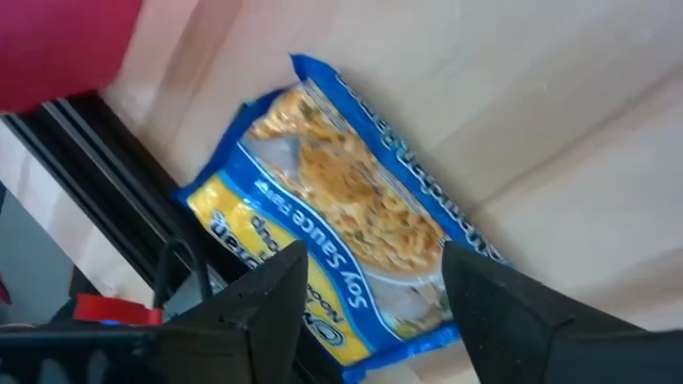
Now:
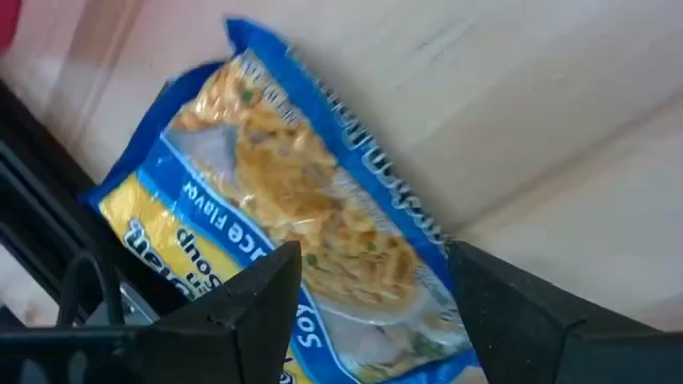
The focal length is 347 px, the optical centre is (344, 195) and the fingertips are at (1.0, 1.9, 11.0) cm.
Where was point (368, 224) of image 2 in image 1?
[402, 205]
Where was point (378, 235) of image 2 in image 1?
[410, 213]
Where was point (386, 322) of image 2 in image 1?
[418, 283]
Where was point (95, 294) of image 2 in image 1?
[179, 276]
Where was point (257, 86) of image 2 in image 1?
[315, 105]
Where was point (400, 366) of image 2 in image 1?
[430, 321]
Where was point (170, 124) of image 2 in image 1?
[245, 135]
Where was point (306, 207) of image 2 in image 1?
[354, 195]
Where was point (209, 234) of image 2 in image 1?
[277, 219]
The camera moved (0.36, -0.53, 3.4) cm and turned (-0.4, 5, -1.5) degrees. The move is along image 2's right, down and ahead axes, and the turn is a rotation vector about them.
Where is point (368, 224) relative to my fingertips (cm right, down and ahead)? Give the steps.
In image 1: (402, 205)
Lens distortion: small
Without the rotation = (402, 205) rotated by (0.4, -5, 1.5) degrees = (371, 204)
Disparity in y = 204 - 224 = -20 px
Pixels from centre = 204 - 195 = 9 px
Depth = (focal length * move down - pixels from centre * move ahead) / disparity = (347 * (-0.53) - 9 * 3.4) / (-20) = (-183.91 - 30.6) / (-20) = -214.51 / (-20) = 10.7 cm
Right of the camera = (x - centre x) * depth / focal length = (368 - 344) * 10.7 / 347 = 0.7 cm
Down from the camera = (y - centre y) * depth / focal length = (224 - 195) * 10.7 / 347 = 0.9 cm
Offset = (right, down, depth) - fingertips = (0.7, 0.9, 10.7) - (1.0, 1.9, 11.0) = (-0.3, -1.0, -0.3) cm
If I closed now, would that point be between the fingertips? yes
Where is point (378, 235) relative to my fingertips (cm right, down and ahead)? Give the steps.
In image 1: (410, 213)
Lens distortion: small
Without the rotation = (410, 213) rotated by (0.4, -5, 1.5) degrees = (379, 212)
Disparity in y = 212 - 235 = -23 px
Pixels from centre = 212 - 195 = 17 px
Depth = (focal length * move down - pixels from centre * move ahead) / disparity = (347 * (-0.53) - 17 * 3.4) / (-23) = (-183.91 - 57.8) / (-23) = -241.71 / (-23) = 10.5 cm
Right of the camera = (x - centre x) * depth / focal length = (378 - 344) * 10.5 / 347 = 1.0 cm
Down from the camera = (y - centre y) * depth / focal length = (235 - 195) * 10.5 / 347 = 1.2 cm
Offset = (right, down, depth) - fingertips = (1.0, 1.2, 10.5) - (1.0, 1.9, 11.0) = (0.0, -0.7, -0.5) cm
If I closed now, would that point be between the fingertips? yes
